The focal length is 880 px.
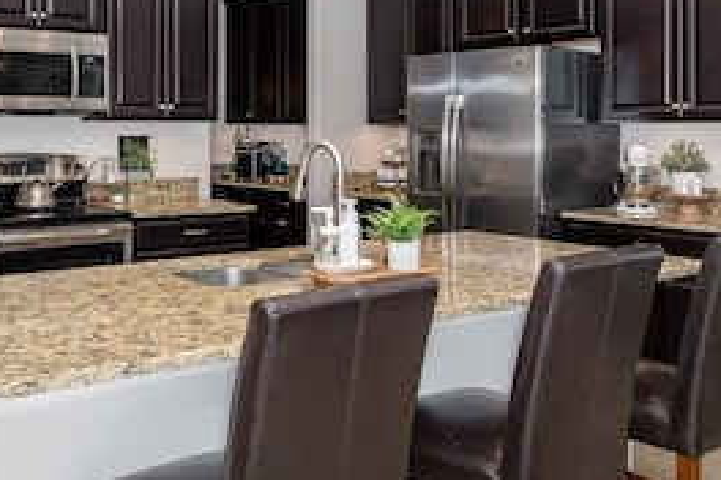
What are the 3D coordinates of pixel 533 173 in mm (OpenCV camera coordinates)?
(868, -363, 4768)

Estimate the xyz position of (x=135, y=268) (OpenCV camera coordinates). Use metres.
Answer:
(-0.70, 0.09, 2.64)

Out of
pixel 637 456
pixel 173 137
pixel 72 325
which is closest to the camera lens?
pixel 72 325

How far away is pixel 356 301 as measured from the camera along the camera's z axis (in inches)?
58.3

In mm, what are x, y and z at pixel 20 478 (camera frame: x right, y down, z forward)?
(-688, 484, 1731)

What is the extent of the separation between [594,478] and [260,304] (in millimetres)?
1131

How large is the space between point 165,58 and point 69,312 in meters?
3.10

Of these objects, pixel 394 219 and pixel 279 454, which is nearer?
pixel 279 454

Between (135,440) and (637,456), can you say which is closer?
(135,440)

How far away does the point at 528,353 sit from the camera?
196 cm

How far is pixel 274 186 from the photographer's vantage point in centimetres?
621

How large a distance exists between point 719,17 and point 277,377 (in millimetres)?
3914

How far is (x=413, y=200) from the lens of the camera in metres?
5.47

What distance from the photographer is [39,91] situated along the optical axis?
4223mm

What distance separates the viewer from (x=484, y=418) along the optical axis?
224cm

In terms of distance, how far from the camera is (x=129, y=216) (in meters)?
4.37

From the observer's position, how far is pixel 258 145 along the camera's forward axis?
6.88 m

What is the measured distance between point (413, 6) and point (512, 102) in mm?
1376

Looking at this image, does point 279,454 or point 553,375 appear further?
point 553,375

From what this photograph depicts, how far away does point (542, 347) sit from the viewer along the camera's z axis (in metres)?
1.94

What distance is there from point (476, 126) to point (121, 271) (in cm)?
290

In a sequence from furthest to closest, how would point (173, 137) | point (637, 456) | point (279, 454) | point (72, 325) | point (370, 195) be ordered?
1. point (370, 195)
2. point (173, 137)
3. point (637, 456)
4. point (72, 325)
5. point (279, 454)

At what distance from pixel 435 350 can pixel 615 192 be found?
9.95 feet
